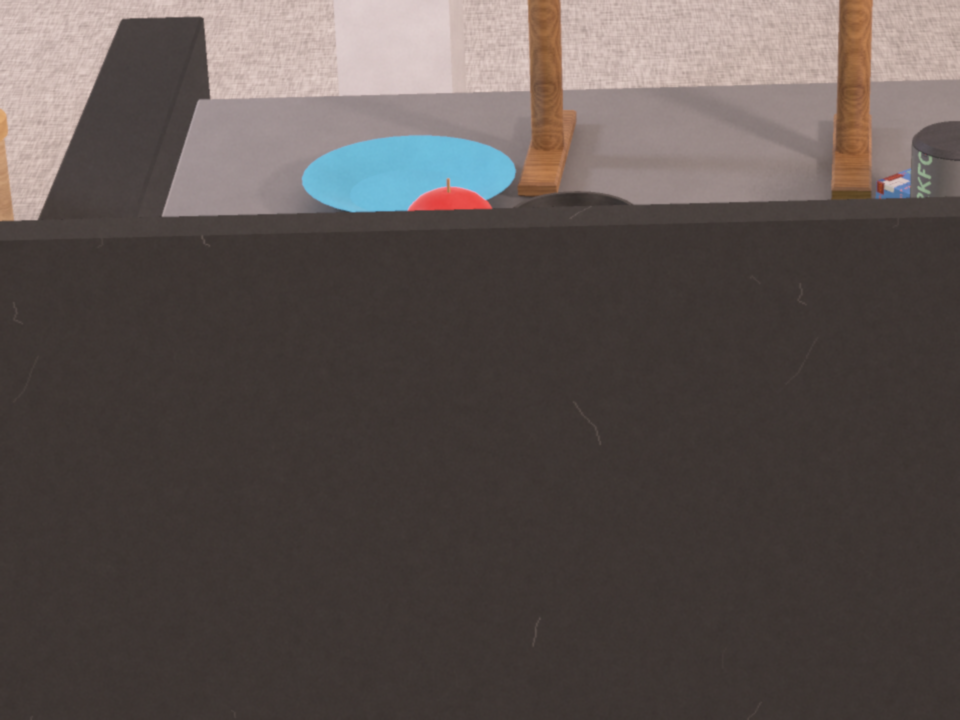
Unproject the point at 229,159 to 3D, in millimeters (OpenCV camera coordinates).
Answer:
(-201, -161, 2203)

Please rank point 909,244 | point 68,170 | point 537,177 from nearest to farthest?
point 909,244 → point 537,177 → point 68,170

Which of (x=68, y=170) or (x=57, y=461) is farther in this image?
(x=68, y=170)

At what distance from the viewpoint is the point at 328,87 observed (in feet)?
13.77

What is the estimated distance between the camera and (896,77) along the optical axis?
415.0cm

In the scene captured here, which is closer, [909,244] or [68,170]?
[909,244]

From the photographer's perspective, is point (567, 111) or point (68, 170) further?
point (68, 170)

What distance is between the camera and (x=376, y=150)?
217.0 centimetres

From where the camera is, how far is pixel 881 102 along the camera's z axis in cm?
226.8

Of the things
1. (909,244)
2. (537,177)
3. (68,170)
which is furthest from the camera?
(68,170)

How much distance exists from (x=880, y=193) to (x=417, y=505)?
0.99 m

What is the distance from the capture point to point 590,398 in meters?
1.10

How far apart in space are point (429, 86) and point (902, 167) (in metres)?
1.06

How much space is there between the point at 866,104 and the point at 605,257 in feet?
3.56

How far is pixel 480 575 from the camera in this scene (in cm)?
113.4

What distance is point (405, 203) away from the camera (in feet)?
6.88

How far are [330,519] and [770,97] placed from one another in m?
1.24

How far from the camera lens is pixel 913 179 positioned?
73.44 inches

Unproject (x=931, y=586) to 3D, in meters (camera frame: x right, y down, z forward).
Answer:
(0.186, 0.093, 1.132)

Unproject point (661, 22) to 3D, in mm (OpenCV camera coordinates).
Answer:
(292, -542, 4416)

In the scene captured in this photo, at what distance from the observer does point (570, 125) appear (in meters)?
2.21

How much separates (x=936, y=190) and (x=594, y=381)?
806 mm

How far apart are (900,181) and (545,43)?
29.7 cm
